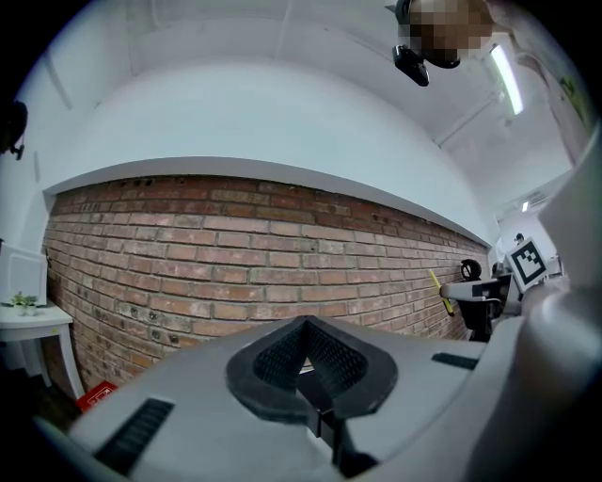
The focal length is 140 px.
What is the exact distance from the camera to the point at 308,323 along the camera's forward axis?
0.324 feet

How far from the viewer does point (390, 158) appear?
2.098 feet

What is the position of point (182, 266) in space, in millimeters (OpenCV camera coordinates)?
(-399, 84, 386)

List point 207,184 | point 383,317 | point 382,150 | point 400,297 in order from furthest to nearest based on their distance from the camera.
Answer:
1. point 382,150
2. point 400,297
3. point 383,317
4. point 207,184

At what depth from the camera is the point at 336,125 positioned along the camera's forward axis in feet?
1.909

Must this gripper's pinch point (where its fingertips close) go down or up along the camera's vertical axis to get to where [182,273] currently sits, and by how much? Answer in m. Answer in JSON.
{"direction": "down", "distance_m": 0.051}

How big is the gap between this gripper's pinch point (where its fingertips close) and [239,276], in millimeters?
391

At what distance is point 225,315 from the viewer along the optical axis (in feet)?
1.267

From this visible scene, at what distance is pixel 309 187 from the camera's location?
0.600 meters

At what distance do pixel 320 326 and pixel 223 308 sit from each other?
0.425 metres

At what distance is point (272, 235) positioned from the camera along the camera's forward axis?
50.2 centimetres

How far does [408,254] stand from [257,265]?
764 millimetres

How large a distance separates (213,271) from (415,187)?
102.0 cm

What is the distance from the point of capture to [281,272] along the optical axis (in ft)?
1.552

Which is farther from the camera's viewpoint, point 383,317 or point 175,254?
point 383,317

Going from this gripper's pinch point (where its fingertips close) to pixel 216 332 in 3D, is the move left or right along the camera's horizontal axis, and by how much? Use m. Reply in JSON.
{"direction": "left", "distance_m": 0.276}

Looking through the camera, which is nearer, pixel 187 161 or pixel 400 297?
pixel 187 161

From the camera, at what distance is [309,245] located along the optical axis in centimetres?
52.9

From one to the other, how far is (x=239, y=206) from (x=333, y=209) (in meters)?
0.386

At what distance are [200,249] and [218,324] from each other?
0.250 m

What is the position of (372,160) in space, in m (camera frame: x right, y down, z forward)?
(0.327, -0.381, 0.571)

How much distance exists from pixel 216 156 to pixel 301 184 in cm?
31.3

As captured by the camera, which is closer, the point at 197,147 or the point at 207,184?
the point at 197,147

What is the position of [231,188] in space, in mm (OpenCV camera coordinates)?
(-275, -209, 505)

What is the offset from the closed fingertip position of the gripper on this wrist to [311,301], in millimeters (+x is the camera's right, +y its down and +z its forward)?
(26, 156, 362)

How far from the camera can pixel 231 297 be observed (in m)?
0.408

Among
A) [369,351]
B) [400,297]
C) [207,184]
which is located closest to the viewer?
[369,351]
